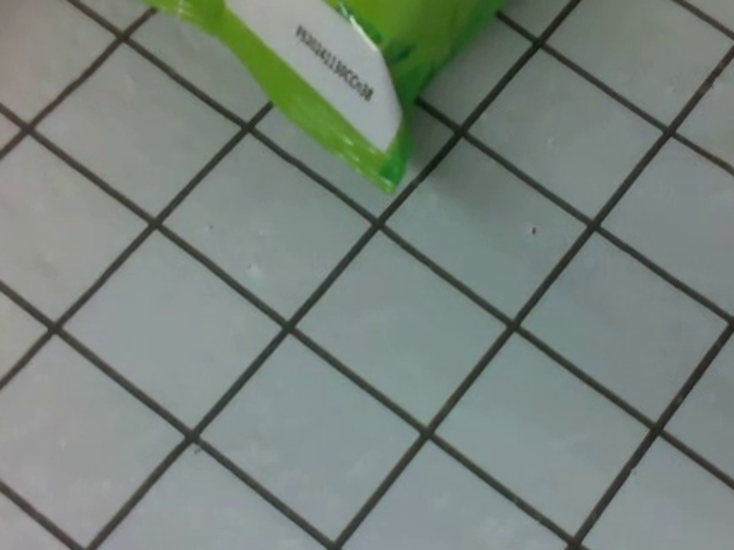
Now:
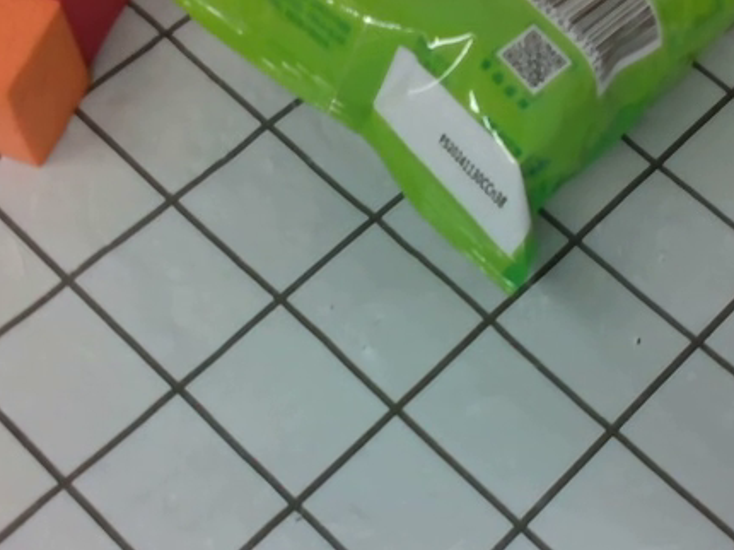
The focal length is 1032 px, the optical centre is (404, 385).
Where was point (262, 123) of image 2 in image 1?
[117, 37]
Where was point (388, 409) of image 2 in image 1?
[280, 328]
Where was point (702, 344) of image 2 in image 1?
[598, 227]
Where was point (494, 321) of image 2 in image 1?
[383, 226]
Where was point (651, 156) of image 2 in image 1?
[532, 34]
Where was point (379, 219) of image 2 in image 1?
[253, 128]
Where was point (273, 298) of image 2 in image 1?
[148, 223]
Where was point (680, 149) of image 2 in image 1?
[562, 25]
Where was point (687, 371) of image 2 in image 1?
[585, 257]
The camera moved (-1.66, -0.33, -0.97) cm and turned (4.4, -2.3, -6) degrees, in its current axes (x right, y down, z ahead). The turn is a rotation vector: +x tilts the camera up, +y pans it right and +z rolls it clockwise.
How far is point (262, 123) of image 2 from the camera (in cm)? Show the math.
Match in image 1: (117, 37)
Lens distortion: small
Without the rotation = (117, 37) rotated by (-4.4, 2.3, 6) degrees = (200, 101)
Parallax in x = 200 - 262 = -62 px
Pixels from centre = 200 - 404 = -204 px
Depth = (focal length · move right - pixels from centre · move ahead) / parallax = (1032 · (-1.66) - (-204) · (-0.97)) / (-62) = (-1713.12 - 197.88) / (-62) = -1911 / (-62) = 30.8 cm
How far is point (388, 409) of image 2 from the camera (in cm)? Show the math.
Match in image 1: (280, 328)
Lens distortion: small
Without the rotation = (280, 328) rotated by (-4.4, 2.3, 6) degrees = (324, 397)
Parallax in x = 324 - 388 = -64 px
Pixels from centre = 324 - 404 = -80 px
Depth = (focal length · move right - pixels from centre · move ahead) / parallax = (1032 · (-1.66) - (-80) · (-0.97)) / (-64) = (-1713.12 - 77.6) / (-64) = -1790.72 / (-64) = 28.0 cm
